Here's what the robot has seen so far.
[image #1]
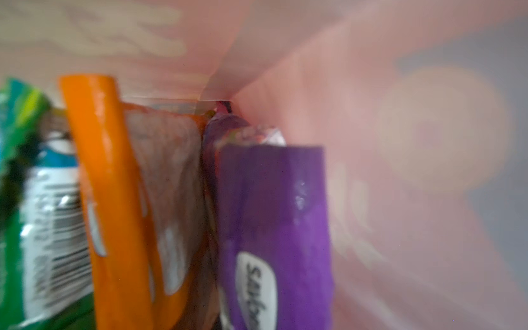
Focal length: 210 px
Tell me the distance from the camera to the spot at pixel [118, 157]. About 5.7 cm.
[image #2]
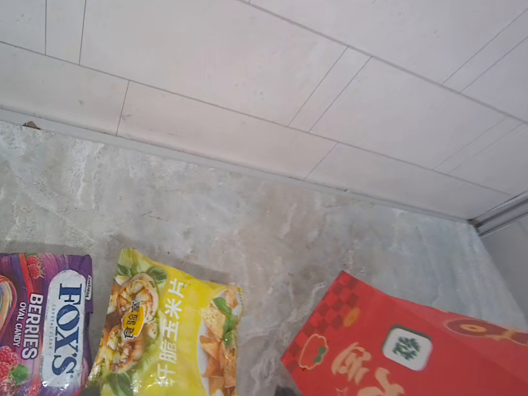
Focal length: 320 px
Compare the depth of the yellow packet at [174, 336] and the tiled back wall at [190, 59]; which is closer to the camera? The yellow packet.
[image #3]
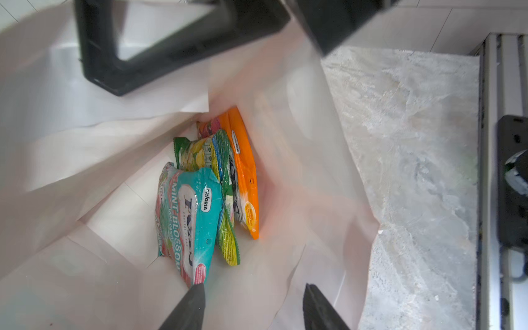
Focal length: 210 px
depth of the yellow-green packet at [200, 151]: About 23.4 cm.
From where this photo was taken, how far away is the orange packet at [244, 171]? About 22.0 cm.
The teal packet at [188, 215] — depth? About 20.9 cm.
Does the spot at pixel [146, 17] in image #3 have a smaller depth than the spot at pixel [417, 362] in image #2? Yes.
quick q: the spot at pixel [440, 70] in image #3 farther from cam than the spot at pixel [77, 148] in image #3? Yes.
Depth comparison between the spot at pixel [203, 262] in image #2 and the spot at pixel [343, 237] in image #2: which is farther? The spot at pixel [343, 237] in image #2.
